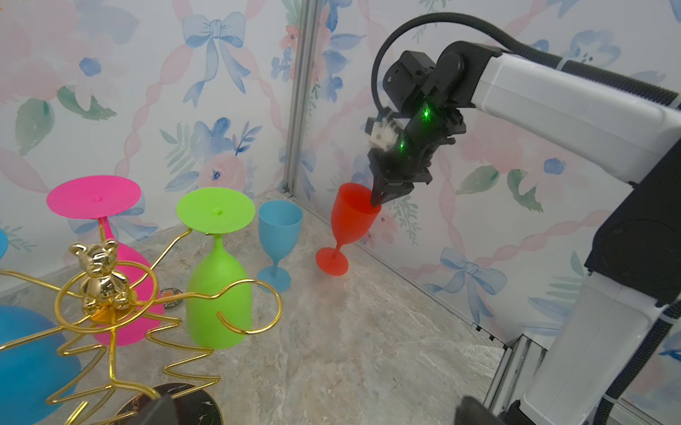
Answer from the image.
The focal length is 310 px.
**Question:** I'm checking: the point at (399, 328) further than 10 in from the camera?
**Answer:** yes

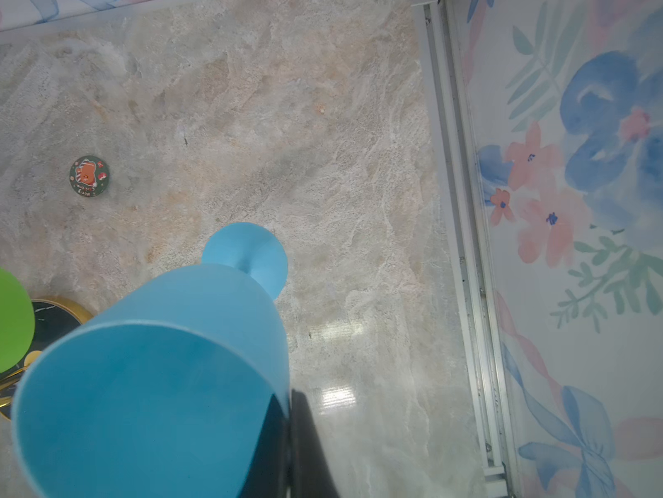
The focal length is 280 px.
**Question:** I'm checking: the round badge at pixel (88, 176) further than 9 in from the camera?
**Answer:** yes

